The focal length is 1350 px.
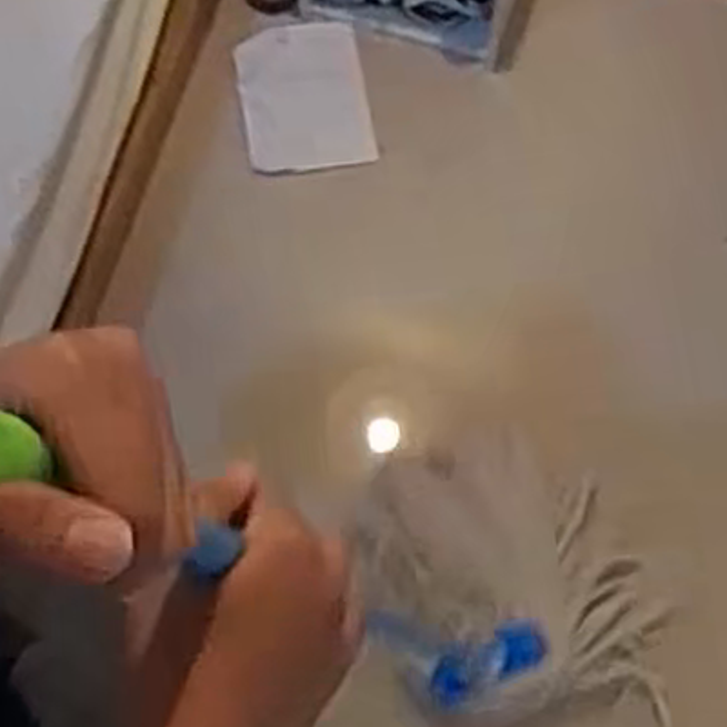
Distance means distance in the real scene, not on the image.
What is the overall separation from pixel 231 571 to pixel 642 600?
107.9 cm

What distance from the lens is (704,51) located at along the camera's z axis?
6.182ft

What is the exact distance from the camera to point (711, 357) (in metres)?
2.094

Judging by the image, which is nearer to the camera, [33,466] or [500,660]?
[33,466]

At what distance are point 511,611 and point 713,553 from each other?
71.0 centimetres

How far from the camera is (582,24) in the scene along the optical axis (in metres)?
1.929

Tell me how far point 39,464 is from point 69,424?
13 millimetres

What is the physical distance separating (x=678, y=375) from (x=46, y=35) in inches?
47.39

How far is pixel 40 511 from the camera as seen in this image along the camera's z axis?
1.111 feet

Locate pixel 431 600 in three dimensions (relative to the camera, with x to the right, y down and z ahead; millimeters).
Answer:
(76, 261, 1505)

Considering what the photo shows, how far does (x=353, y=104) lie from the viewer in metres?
1.722

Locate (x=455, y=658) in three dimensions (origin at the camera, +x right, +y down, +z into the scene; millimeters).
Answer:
(100, 319, 1481)

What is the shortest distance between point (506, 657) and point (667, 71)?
946mm

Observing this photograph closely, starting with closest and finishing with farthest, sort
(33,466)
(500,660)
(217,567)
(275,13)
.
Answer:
1. (33,466)
2. (217,567)
3. (500,660)
4. (275,13)

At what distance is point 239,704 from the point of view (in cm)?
50.9

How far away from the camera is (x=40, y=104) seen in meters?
1.279

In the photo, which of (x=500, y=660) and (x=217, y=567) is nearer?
(x=217, y=567)

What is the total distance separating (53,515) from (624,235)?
72.40 inches

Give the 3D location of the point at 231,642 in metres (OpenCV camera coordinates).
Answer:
(-0.049, 0.103, 0.509)

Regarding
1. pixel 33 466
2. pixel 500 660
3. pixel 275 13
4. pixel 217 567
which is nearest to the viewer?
pixel 33 466

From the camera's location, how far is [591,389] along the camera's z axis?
2177mm

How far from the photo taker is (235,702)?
1.667 ft
